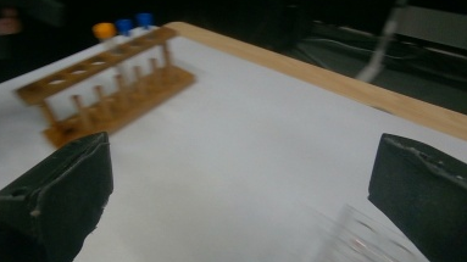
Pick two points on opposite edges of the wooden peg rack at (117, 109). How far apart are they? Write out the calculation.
Physical span: about 19.8 cm
Opposite edges: (46, 118), (172, 63)
Span in pixels = sqrt((172 - 46)^2 + (118 - 63)^2) = 137 px
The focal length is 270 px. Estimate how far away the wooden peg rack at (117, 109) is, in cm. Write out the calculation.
Distance = focal length * physical span / span in pixels = 270 * 19.8 / 137 = 39.0 cm
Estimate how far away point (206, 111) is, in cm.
40.8
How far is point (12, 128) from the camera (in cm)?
38.9
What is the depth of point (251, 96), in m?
0.431
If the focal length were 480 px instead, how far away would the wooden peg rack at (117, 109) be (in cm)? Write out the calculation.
Distance = focal length * physical span / span in pixels = 480 * 19.8 / 137 = 69.4 cm
